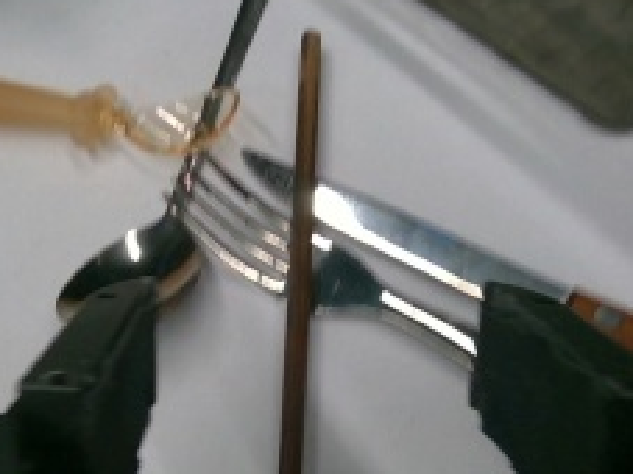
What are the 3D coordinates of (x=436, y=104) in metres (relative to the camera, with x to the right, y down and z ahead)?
(0.039, -0.044, 0.210)

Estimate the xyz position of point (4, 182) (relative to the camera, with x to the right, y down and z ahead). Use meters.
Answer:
(-0.106, -0.019, 0.197)

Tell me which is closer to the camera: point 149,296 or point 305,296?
point 149,296

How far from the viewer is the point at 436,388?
0.505 feet

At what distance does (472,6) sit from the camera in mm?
219

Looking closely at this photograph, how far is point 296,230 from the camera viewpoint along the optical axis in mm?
175

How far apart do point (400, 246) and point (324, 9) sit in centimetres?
11.5

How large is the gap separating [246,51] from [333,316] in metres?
0.115

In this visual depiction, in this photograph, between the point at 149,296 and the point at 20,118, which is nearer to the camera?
the point at 149,296

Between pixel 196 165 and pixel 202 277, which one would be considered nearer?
pixel 202 277

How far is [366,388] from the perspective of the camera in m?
0.154

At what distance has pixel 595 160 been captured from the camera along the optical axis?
19.4 cm

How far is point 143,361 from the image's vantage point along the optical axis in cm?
8.5

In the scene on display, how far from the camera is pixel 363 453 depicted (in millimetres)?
145

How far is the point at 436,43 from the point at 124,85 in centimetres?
11.5

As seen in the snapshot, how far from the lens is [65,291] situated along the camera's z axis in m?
0.156

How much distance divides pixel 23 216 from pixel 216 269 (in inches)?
2.71

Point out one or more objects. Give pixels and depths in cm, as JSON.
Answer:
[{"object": "fork", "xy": [266, 235], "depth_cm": 18.0}, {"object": "chopstick", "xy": [299, 288], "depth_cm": 16.4}]
